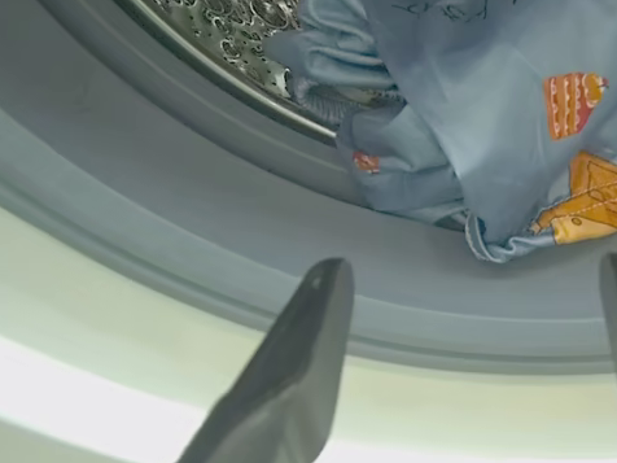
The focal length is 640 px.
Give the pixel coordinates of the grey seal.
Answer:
(23, 138)

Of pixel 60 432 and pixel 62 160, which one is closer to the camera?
pixel 62 160

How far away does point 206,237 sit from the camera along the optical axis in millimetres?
195

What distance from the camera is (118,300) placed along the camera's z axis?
197mm

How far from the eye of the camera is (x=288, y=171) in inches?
9.32

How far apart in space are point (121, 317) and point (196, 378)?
0.119ft

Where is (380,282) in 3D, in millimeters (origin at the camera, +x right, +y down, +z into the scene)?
(23, 17, 216)

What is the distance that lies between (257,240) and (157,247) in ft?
0.100

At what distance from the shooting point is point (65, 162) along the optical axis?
0.174 meters

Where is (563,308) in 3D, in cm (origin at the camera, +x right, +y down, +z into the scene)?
(8.0, 2.6, 19.7)

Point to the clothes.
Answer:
(541, 97)

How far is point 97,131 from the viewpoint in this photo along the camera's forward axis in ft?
0.623

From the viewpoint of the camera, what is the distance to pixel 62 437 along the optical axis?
0.243 m

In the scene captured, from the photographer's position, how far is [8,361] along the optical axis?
0.760 feet

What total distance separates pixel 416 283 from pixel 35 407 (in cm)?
13.1

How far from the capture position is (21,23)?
18.3 cm

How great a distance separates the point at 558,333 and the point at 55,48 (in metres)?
0.169
